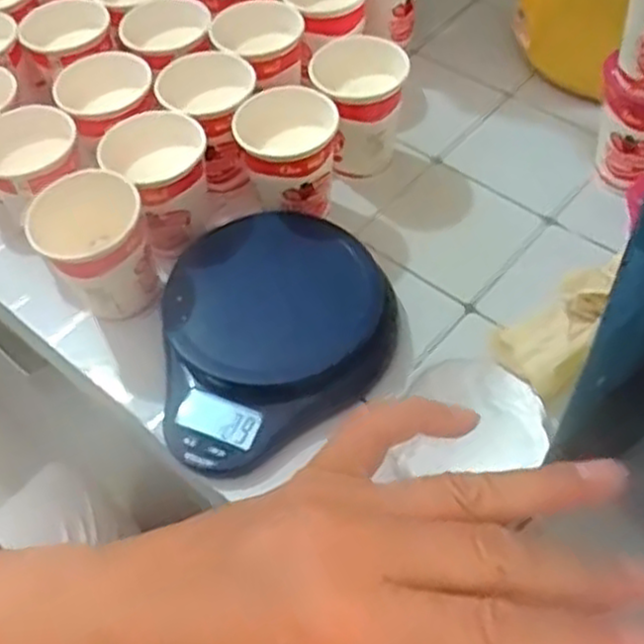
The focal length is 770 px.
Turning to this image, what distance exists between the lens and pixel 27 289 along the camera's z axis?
54.6 cm

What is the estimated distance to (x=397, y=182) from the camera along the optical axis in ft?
1.919

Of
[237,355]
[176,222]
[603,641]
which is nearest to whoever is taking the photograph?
[603,641]

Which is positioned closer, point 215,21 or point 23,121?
point 23,121

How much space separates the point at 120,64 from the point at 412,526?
443mm

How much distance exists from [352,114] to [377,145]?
49 mm

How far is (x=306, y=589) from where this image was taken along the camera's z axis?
20.9 centimetres

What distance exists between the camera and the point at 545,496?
0.792ft

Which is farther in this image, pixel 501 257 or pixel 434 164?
pixel 434 164

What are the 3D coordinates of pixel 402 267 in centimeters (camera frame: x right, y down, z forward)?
(5.5, -3.8, 53.3)

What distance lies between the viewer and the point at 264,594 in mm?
212

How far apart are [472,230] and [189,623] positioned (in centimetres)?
39.7

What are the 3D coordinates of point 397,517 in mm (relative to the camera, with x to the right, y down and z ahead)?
(22, 58, 230)

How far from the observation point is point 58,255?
1.477 ft

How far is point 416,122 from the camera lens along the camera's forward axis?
24.61 inches

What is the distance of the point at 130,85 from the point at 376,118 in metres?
0.179

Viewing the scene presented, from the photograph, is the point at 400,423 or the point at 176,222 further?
the point at 176,222

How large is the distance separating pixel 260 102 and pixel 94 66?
0.132 meters

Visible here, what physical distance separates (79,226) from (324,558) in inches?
12.28

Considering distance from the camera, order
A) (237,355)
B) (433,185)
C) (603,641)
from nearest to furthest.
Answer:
(603,641) → (237,355) → (433,185)

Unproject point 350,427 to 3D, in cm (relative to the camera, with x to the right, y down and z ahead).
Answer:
(1.0, 3.5, 25.9)

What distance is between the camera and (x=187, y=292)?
1.590ft

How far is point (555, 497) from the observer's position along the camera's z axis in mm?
241
